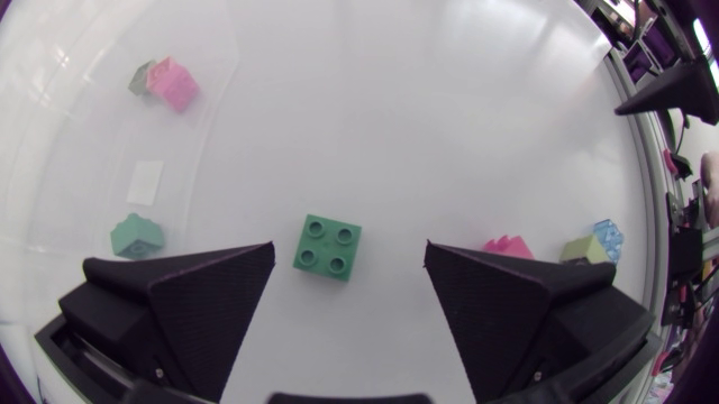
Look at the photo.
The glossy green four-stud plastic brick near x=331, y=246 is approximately 3.1 centimeters in width.
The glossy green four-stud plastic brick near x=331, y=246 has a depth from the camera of 13.3 centimeters.
